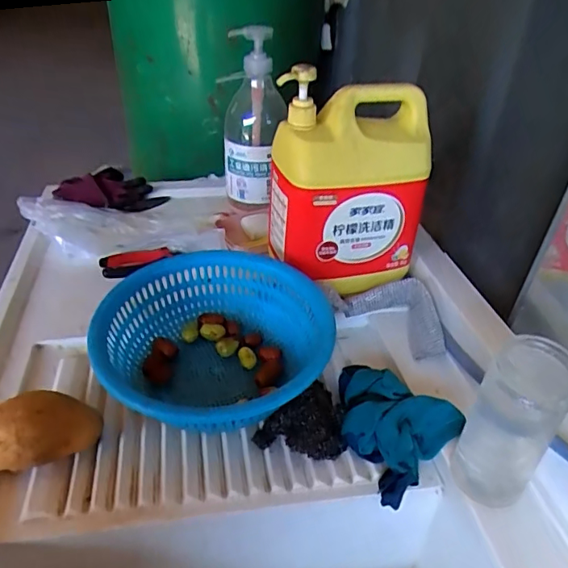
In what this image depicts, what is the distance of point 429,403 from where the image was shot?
1.787 ft

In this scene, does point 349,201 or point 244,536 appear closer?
point 244,536

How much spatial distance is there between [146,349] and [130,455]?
0.468 feet

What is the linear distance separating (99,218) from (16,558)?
0.529 meters

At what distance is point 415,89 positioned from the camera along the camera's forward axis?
625 millimetres

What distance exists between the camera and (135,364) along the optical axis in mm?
606

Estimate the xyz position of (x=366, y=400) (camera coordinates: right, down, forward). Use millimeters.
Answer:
(90, 127, 555)

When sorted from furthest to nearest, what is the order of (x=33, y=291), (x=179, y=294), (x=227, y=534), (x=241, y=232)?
1. (x=241, y=232)
2. (x=33, y=291)
3. (x=179, y=294)
4. (x=227, y=534)

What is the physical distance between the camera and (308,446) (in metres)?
0.512

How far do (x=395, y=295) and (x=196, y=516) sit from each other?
380 mm

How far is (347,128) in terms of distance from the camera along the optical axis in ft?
1.998

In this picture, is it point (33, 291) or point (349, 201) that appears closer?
point (349, 201)

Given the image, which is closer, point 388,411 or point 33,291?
point 388,411

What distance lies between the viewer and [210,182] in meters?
1.008

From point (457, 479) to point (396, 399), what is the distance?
9.7 cm

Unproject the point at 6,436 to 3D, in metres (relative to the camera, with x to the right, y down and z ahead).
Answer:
(-0.251, 0.138, 0.461)

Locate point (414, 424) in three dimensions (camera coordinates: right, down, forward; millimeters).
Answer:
(138, 149, 539)

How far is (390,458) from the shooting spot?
1.714 ft

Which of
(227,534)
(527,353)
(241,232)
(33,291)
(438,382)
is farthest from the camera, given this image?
(241,232)

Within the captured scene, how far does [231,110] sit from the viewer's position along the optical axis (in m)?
0.853

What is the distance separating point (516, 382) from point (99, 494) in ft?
1.294

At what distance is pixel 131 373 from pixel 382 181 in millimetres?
384

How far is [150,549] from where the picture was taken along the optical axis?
1.601 ft
